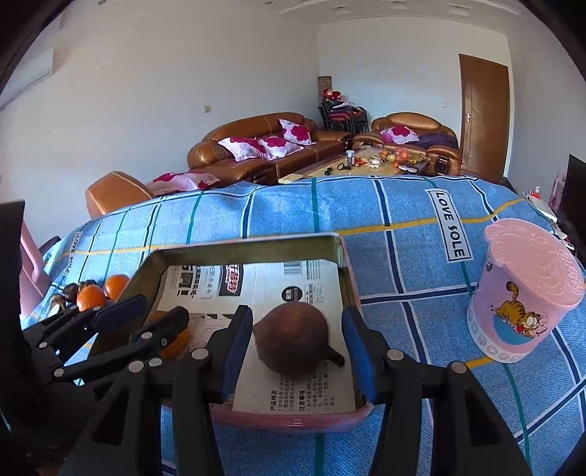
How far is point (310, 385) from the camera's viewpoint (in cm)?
13.4

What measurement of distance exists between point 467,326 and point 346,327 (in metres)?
0.14

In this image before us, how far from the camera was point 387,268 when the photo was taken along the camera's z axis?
21.2 centimetres

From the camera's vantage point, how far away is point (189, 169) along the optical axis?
2222 millimetres

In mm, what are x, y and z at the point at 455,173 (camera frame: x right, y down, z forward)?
(2020, -992, 2201)

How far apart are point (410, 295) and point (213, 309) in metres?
0.18

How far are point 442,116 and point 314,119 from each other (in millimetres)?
2275

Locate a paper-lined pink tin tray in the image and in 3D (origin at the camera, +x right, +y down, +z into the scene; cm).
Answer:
(293, 420), at (-0.1, 7.8, 8.2)

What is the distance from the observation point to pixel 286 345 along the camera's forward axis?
0.13m

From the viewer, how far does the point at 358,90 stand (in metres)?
3.15

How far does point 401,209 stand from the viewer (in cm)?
22.9

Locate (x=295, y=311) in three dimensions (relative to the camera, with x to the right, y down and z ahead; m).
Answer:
(0.000, 0.037, 0.137)

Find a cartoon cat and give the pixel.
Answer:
(518,313)

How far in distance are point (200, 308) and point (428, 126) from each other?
366.7 centimetres

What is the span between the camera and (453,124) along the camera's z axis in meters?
2.54

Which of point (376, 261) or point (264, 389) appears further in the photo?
point (376, 261)

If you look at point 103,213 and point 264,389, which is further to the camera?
point 103,213

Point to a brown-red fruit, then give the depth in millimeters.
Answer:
(290,338), 129 millimeters

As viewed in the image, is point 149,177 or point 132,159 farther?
point 149,177

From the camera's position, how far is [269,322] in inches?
5.36
